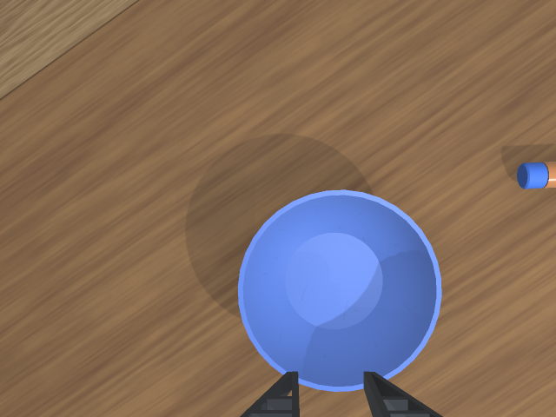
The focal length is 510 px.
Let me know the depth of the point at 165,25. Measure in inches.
I'd say 12.8 in.
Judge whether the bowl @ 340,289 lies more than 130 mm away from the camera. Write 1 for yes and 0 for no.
1
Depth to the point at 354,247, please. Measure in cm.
About 32.9 cm.
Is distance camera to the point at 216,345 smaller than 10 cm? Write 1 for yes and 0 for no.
0
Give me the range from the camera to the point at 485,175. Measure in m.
0.330 m, roughly.
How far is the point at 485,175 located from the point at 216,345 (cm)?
The distance is about 20.9 cm.
